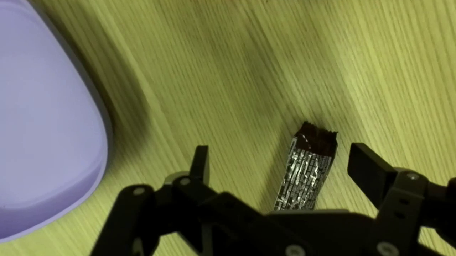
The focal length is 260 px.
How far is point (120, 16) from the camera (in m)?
0.193
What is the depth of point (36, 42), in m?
0.199
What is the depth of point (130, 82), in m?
0.204
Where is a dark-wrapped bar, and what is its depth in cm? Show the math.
Position in the image: (307, 174)
Endpoints: (286, 165), (326, 176)
Span in the image = √((326 - 286)² + (176 - 165)²) = 41 px
Physical span ≈ 2.9 cm
Distance = focal length × physical span / span in the image = 260 × 2.9 / 41 = 18.4 cm
